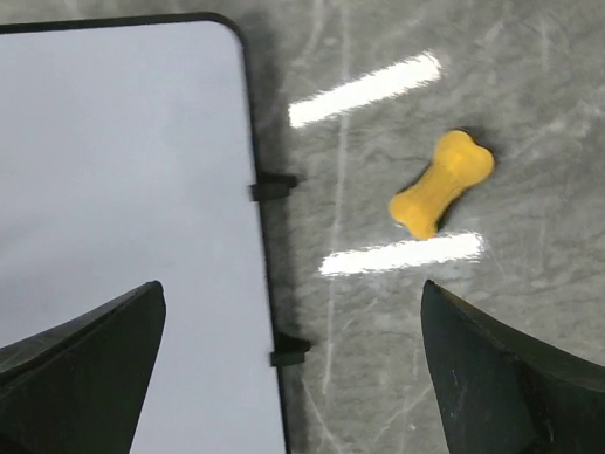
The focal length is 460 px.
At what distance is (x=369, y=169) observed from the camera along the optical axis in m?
0.333

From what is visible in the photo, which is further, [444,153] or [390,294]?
[390,294]

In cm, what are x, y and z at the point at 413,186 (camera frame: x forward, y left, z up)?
(30.3, -7.3, 2.6)

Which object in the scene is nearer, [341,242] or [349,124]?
[349,124]

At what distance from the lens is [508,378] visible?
0.082 m

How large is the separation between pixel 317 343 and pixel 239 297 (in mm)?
87

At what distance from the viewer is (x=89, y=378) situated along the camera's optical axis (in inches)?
3.90

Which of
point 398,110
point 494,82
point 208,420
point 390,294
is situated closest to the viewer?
point 494,82

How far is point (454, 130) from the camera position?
11.05 inches

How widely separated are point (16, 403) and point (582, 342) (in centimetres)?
32.4

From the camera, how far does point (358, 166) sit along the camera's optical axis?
336 millimetres

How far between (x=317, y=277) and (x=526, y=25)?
0.230 m

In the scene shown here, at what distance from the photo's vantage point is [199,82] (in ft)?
1.081

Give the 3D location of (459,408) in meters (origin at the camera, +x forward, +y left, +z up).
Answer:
(0.109, -0.038, -0.044)

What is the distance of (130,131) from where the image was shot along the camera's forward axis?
330 mm

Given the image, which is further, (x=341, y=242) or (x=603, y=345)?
(x=341, y=242)

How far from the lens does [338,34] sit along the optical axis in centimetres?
31.4

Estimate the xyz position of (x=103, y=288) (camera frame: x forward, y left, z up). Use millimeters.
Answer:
(350, 152, -47)

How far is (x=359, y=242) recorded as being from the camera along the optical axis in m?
0.355

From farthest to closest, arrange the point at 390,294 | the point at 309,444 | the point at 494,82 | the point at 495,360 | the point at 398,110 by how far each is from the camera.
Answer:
1. the point at 309,444
2. the point at 390,294
3. the point at 398,110
4. the point at 494,82
5. the point at 495,360

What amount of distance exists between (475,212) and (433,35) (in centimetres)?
11.6

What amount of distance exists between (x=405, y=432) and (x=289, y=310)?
0.144 metres

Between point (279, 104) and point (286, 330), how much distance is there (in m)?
0.199
